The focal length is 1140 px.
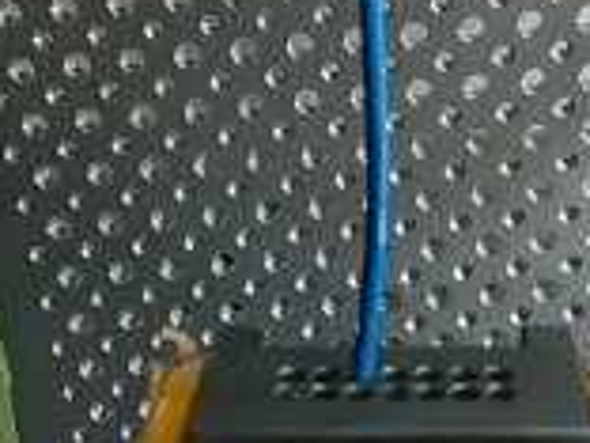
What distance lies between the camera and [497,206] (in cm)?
41.1

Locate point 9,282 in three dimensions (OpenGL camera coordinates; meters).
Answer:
(-0.109, -0.023, -0.447)

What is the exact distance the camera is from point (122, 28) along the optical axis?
0.404 metres

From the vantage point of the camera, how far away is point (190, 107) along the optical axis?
41.4cm

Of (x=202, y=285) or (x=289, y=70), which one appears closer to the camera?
(x=289, y=70)

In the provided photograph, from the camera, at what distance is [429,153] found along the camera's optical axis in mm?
409

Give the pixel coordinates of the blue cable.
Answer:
[376, 104]

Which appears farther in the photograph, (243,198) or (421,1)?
(243,198)

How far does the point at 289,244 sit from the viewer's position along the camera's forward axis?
0.426m

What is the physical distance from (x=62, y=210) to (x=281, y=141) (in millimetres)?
88

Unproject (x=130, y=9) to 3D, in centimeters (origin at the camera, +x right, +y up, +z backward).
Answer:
(-5.7, 7.4, -40.4)

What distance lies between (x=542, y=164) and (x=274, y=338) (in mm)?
123

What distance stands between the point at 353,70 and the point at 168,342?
132 mm

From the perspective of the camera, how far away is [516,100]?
0.396m

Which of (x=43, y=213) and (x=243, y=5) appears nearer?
(x=243, y=5)

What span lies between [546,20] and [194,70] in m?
0.123

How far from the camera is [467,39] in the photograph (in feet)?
1.280

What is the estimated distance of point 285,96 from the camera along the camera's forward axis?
40.5cm
